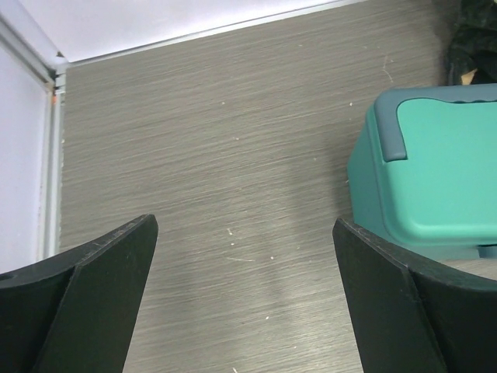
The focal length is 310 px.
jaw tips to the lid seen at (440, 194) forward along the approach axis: 7.5 cm
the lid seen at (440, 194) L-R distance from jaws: right: 16.3 cm
